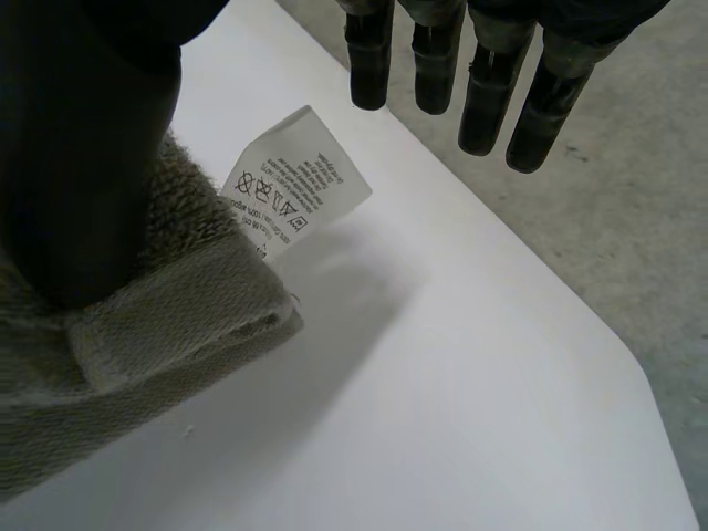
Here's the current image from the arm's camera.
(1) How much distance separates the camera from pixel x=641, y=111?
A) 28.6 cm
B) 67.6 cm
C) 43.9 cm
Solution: C
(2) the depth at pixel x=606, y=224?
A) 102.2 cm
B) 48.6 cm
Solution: B
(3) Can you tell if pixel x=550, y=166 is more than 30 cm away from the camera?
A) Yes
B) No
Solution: A
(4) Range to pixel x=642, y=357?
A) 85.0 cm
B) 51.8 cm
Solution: B
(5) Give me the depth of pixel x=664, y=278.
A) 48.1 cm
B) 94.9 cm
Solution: A
